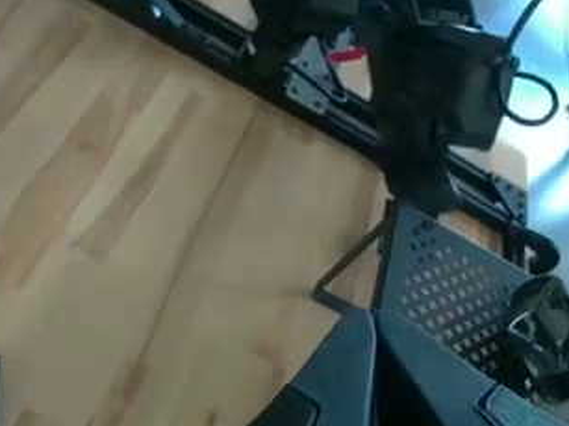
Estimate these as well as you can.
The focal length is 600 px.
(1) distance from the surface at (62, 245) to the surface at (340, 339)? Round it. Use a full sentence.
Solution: The estimated distance from the surface at (340, 339) to the surface at (62, 245) is 45 cm.
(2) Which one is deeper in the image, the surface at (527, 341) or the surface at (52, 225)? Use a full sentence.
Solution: Out of the surface at (52, 225) and the surface at (527, 341), the one further from the camera is the surface at (52, 225).
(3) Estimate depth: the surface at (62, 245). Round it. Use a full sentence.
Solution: From the lens, the surface at (62, 245) is about 50 cm away.
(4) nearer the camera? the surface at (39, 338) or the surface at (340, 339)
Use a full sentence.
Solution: When the surface at (39, 338) and the surface at (340, 339) are compared by distance to the camera, the closer is the surface at (340, 339).
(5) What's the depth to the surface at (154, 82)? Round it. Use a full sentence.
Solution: The distance between the camera and the surface at (154, 82) comes out to 65 cm.
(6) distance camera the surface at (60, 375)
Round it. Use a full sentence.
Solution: The scene depth at the surface at (60, 375) is 44 cm.
